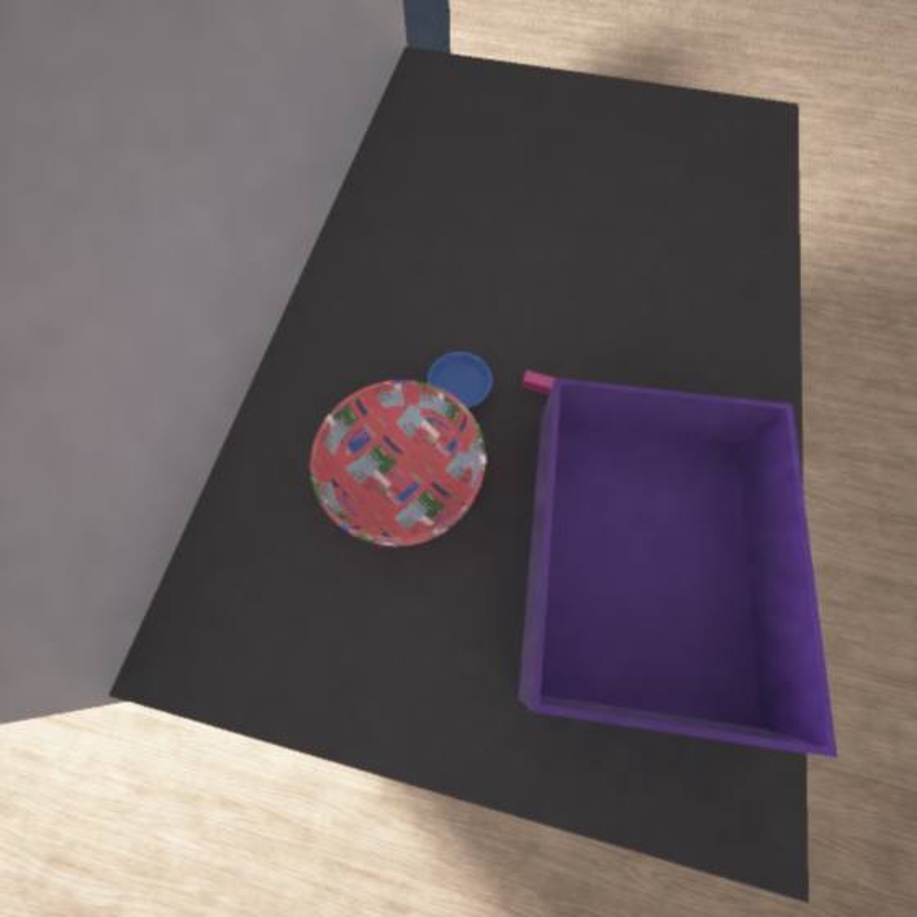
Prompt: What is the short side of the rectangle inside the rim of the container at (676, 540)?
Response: approx. 25.1 centimetres

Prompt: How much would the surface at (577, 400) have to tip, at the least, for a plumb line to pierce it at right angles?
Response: approx. 90°

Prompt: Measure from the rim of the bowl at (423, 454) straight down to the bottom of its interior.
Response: approx. 6.9 centimetres

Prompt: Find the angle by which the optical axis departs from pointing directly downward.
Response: approx. 21°

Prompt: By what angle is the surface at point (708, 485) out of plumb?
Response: approx. 90°

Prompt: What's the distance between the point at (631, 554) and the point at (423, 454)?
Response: approx. 28.7 centimetres

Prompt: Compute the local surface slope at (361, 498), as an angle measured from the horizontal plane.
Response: approx. 32°

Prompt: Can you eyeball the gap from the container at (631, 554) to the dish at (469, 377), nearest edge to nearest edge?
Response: approx. 7.8 centimetres

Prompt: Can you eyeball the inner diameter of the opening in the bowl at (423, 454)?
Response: approx. 19.4 centimetres

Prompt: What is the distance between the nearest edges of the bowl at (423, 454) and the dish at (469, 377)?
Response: approx. 2.2 centimetres

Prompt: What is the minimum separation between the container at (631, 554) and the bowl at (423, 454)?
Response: approx. 6.8 centimetres

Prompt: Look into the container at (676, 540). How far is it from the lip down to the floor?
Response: approx. 10.0 centimetres

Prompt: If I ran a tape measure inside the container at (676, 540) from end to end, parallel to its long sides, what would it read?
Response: approx. 33.2 centimetres

